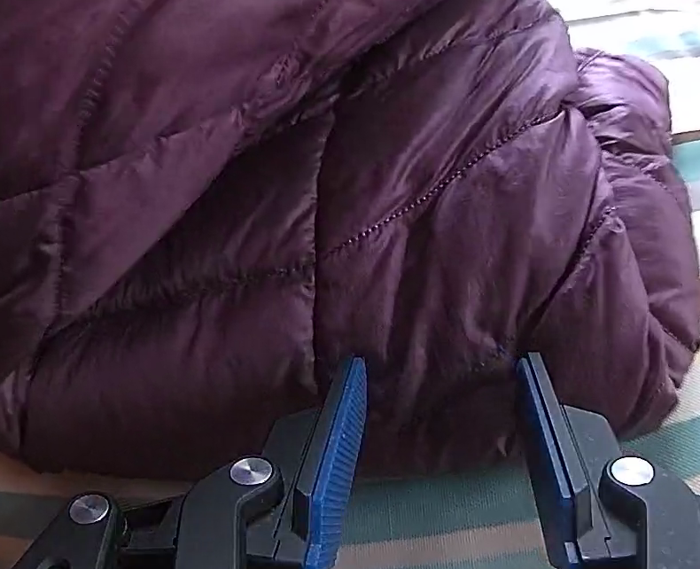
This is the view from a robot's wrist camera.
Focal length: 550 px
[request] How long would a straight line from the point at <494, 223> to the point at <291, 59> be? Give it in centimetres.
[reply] I get 6.0 centimetres.
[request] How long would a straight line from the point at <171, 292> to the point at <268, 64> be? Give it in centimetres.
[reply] I get 6.0 centimetres.
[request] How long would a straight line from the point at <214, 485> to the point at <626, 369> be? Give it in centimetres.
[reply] I get 9.2 centimetres.
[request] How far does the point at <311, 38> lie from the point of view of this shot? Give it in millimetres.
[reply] Around 115 millimetres.
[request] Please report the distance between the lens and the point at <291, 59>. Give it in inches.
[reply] Close to 4.6 inches.
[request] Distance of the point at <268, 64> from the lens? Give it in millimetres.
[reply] Somewhere near 114 millimetres.
